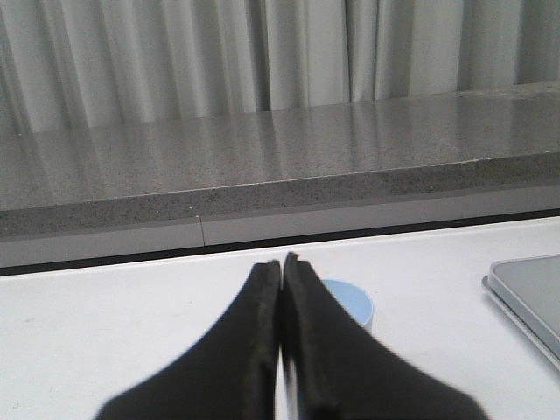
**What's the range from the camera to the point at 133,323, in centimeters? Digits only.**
46

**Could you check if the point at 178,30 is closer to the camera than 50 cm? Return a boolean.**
False

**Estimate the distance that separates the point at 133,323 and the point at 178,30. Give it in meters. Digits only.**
0.84

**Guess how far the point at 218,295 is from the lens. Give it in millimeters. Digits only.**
495

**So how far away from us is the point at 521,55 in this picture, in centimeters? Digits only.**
116

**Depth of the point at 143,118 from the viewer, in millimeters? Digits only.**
1155

